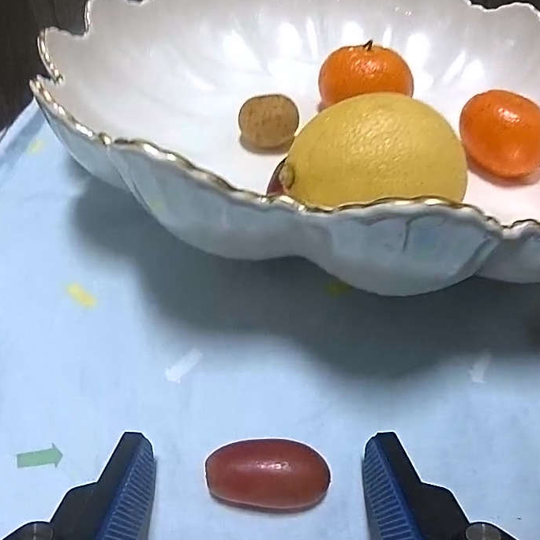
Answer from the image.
1. Using only one horizontal arrow key, which one, left or right, walks a crosshair from the lemon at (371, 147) onto the red date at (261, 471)?
Left.
2. Spin the picture half a turn in its own plane. Which side of the red date is the lemon on then, right or left?
Left.
3. Cropping slivers off the image's lower edge, which object is lost sooner, the lemon or the red date?
The red date.
4. If the photo is cropped starting at the upper edge, would the red date be removed before the lemon?
No.
5. If this photo were printed across a two-page spread, which page would the white scalloped bowl at (143, 97) be on, right or left?
Left.
